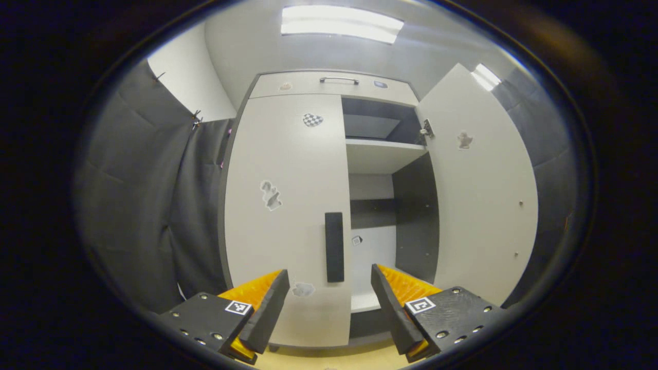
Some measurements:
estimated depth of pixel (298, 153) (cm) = 35
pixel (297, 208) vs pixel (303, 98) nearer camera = pixel (297, 208)
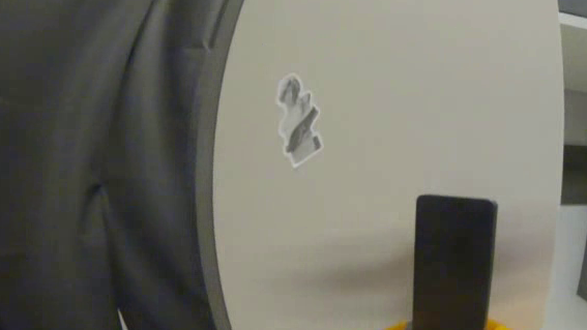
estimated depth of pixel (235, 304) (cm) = 17
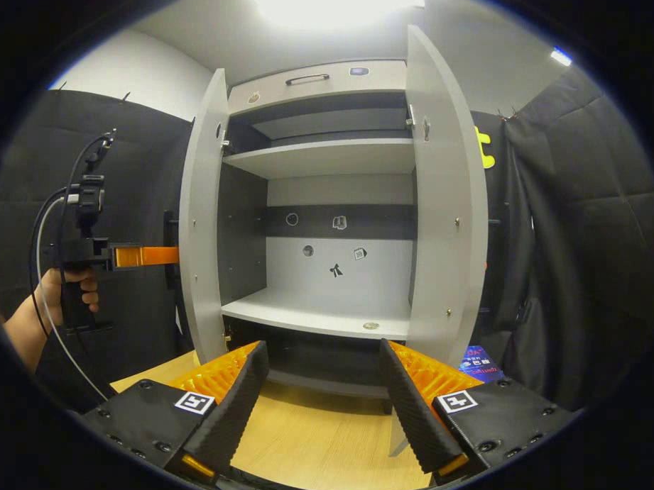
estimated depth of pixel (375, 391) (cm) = 46
